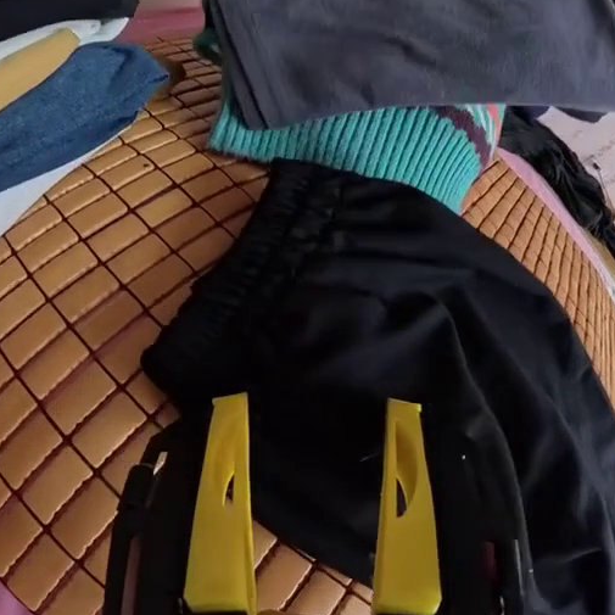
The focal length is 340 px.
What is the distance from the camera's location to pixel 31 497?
0.412 feet

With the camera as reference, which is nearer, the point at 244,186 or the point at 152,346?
the point at 152,346

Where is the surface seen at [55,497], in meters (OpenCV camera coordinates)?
(-0.135, 0.089, 0.131)

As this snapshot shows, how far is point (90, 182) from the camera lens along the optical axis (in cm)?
23.8

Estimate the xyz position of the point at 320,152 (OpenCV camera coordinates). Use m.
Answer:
(0.010, -0.135, 0.289)

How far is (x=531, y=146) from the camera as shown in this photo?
0.698m

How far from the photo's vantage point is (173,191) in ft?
0.849

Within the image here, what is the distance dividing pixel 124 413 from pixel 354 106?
0.272 metres

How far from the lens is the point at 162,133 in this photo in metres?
0.292

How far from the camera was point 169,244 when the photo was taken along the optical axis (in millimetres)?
234

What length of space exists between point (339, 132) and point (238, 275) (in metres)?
0.161

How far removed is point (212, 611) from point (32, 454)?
15.9 cm

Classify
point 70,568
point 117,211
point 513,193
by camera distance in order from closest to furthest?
point 70,568 → point 117,211 → point 513,193

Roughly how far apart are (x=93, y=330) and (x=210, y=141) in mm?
188

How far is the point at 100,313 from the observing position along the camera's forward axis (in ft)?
0.630

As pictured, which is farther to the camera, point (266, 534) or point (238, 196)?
point (238, 196)

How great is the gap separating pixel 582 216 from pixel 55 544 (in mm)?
1077

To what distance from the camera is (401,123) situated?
281 mm

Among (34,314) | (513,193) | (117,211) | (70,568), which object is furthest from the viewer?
(513,193)

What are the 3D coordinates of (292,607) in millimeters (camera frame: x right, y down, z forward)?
(-10, 153, 131)

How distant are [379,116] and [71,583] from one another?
0.388 meters

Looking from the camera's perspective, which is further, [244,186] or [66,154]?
[244,186]

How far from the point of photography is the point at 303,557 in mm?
149
